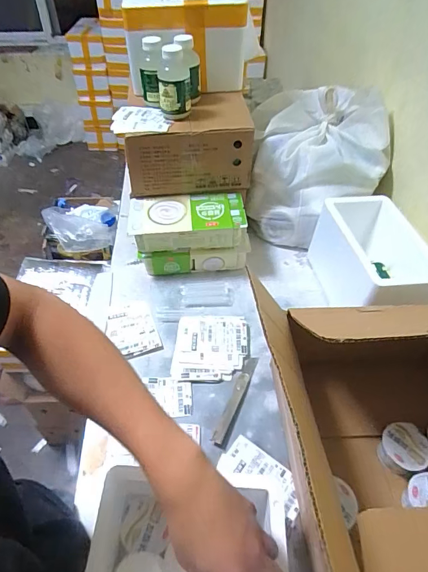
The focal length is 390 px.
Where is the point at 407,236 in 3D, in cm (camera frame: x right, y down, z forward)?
(38.5, -9.9, 78.9)

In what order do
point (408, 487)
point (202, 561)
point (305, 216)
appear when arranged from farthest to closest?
point (305, 216), point (408, 487), point (202, 561)

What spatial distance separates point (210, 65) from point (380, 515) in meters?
1.140

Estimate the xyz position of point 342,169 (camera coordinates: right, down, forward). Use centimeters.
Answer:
(28.2, -25.7, 85.9)

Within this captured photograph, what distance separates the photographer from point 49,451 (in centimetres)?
134.3

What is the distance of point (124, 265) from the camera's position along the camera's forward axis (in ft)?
2.993

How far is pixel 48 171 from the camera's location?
2.431 metres

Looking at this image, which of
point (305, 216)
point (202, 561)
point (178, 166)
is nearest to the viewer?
point (202, 561)

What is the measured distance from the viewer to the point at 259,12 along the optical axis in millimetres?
2025

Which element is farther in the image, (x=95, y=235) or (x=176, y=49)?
(x=95, y=235)

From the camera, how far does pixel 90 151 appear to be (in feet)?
8.651

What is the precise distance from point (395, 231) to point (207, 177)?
0.402 meters

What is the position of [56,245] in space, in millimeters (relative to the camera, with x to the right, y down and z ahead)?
(-452, -117, 1093)

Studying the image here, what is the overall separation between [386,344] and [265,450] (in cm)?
29.5

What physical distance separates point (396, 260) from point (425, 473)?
39.1 centimetres

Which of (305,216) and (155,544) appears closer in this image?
(155,544)

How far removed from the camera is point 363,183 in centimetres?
87.3

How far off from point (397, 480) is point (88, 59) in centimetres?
255.9

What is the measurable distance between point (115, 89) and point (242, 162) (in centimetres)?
188.1

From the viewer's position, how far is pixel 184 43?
0.736 metres

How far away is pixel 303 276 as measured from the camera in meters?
0.882

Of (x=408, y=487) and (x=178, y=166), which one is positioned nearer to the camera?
(x=408, y=487)

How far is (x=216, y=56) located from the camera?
1073 millimetres
